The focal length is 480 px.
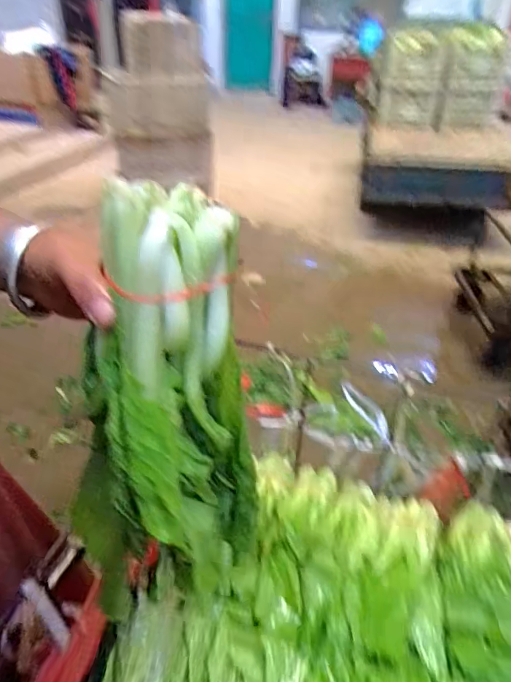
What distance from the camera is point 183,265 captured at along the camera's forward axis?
0.853 ft

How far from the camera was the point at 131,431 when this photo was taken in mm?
275

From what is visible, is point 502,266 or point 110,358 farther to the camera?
point 502,266

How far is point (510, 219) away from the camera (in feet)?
7.920

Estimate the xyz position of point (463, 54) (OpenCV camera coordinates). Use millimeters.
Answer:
(1027, -1415, 2352)

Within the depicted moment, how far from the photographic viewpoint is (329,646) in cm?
61.3

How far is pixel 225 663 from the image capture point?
0.599 meters

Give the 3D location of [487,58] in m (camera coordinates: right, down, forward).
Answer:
(1.120, -1.363, 2.301)

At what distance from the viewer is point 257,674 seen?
1.944ft

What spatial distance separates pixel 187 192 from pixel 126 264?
65mm

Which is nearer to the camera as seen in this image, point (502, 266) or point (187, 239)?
point (187, 239)

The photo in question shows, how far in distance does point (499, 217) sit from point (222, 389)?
271.8 centimetres

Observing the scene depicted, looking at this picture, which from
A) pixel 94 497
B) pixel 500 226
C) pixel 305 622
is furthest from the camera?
pixel 500 226

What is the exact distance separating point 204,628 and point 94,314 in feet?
1.687

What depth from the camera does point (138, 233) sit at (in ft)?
0.830

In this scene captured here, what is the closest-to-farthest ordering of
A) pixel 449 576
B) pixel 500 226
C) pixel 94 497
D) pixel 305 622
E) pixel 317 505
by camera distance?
1. pixel 94 497
2. pixel 305 622
3. pixel 449 576
4. pixel 317 505
5. pixel 500 226

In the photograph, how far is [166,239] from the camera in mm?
246

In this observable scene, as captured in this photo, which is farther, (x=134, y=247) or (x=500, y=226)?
(x=500, y=226)

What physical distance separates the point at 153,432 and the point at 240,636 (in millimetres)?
483

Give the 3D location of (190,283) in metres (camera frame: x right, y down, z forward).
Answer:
(-0.036, -0.032, 0.262)

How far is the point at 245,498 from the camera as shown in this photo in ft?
1.166

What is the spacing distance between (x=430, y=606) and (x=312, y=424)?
0.321 metres

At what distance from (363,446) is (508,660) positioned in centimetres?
33.4
